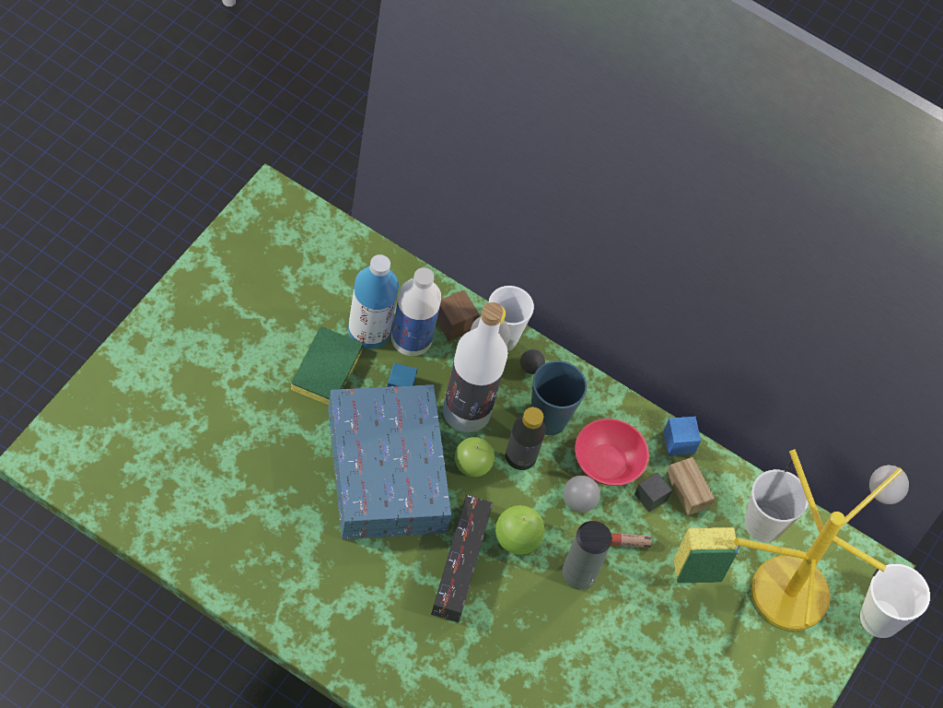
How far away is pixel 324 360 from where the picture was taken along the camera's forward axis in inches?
129.26

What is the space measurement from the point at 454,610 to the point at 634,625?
27.8cm

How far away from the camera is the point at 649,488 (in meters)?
3.228

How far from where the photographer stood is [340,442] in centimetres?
317.1

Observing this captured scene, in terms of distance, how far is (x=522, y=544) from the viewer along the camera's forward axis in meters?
3.137

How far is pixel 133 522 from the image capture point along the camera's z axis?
3132 mm

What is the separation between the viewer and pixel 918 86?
4.569 m

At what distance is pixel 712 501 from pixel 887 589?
0.997 ft

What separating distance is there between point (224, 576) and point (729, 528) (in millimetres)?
744

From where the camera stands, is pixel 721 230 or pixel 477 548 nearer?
pixel 477 548

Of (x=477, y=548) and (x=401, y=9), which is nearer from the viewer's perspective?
(x=477, y=548)

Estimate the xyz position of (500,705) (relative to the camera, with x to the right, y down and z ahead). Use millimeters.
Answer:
(42, 509, 3060)

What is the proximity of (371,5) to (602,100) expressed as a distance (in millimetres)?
1174

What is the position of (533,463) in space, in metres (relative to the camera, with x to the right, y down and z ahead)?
(0.096, 0.168, 3.254)

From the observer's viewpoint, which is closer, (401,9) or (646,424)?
(646,424)

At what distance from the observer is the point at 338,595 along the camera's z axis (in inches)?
122.60

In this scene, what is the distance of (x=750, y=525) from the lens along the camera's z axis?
312.7 centimetres

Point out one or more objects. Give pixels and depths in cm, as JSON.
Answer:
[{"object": "ball", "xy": [892, 488], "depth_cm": 304.6}, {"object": "cube", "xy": [681, 435], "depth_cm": 327.5}]
